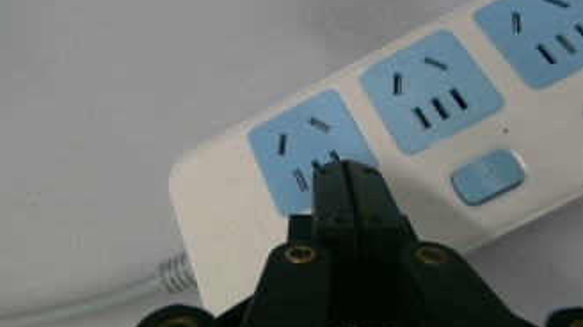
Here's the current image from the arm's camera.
Question: gripper aperture needed for the blue switch button at pixel column 487, row 176?
Answer: 0.4 in.

Question: Tell me the distance from the viewpoint to the blue switch button at pixel column 487, row 176.
[a] 8.9 in [b] 4.3 in
Answer: [b] 4.3 in

Question: How much does the blue switch button at pixel column 487, row 176 measure along its longest side?
Answer: 0.8 in.

